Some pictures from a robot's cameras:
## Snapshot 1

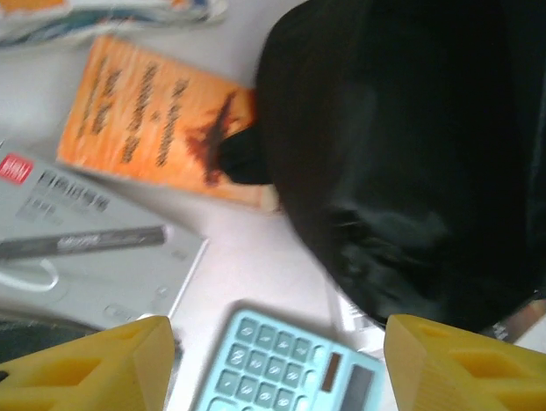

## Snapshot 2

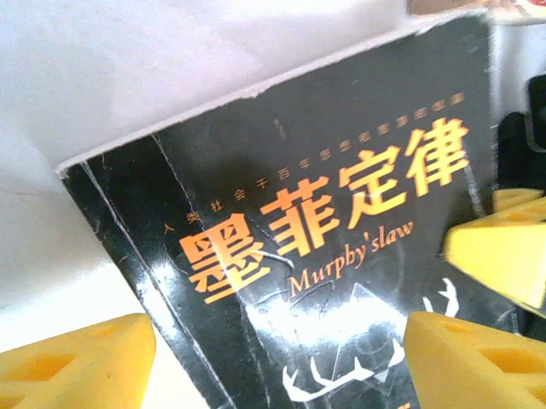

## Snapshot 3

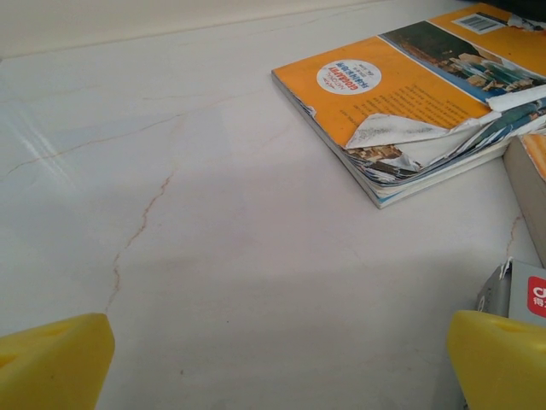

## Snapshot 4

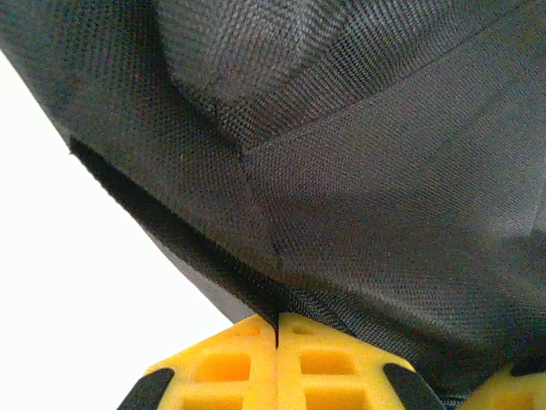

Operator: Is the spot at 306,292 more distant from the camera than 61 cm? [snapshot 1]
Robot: Nope.
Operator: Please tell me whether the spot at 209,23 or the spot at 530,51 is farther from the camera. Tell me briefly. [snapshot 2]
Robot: The spot at 530,51.
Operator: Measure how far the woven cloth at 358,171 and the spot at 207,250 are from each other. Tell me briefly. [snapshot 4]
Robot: Approximately 5.0 cm.
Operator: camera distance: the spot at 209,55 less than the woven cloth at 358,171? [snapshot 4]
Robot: Yep.
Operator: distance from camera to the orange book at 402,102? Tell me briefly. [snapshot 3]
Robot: 23.2 cm.
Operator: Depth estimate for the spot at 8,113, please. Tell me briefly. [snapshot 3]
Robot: I'd say 29.8 cm.
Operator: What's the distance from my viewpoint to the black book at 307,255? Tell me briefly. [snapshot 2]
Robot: 12.6 cm from the camera.
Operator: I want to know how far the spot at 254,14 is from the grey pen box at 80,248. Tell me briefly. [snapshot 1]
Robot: 25.4 cm
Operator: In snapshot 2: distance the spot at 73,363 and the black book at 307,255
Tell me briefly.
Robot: Just about 8.0 cm.
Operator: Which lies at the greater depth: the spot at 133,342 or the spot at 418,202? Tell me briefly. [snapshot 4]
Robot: The spot at 133,342, by depth.
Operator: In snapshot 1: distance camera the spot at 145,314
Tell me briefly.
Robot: Its depth is about 23.9 cm.
